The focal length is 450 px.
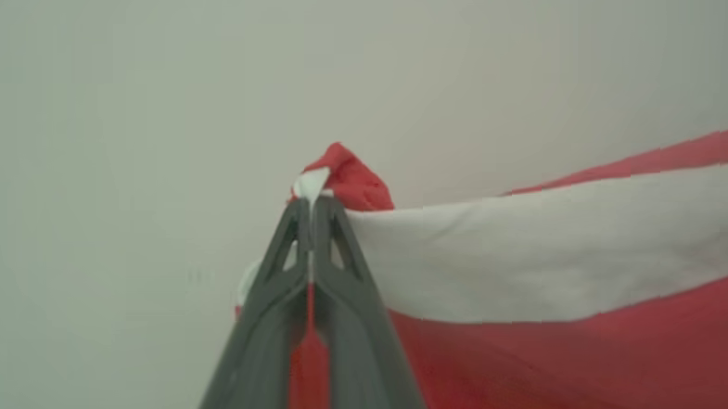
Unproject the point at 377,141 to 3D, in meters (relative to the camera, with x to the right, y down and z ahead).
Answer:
(0.009, -0.039, 0.281)

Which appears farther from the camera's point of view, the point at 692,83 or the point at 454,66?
the point at 692,83

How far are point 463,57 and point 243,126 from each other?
0.15 metres

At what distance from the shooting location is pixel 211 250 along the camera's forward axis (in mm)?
245

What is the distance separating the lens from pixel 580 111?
14.24 inches

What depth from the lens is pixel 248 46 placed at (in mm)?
239

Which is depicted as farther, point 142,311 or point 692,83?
point 692,83

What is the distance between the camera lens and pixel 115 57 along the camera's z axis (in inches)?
8.30

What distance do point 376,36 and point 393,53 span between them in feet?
0.05

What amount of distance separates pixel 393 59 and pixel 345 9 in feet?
0.14

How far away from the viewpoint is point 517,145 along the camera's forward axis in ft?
1.08

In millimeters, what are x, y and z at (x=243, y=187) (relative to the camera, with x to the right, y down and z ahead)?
(-68, -9, 248)

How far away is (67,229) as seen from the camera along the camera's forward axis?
21.1 centimetres

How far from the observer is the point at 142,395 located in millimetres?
238

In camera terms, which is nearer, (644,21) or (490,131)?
(490,131)

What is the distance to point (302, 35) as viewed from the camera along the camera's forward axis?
0.824 ft

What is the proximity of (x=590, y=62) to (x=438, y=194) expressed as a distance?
0.606 feet

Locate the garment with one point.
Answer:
[601, 365]
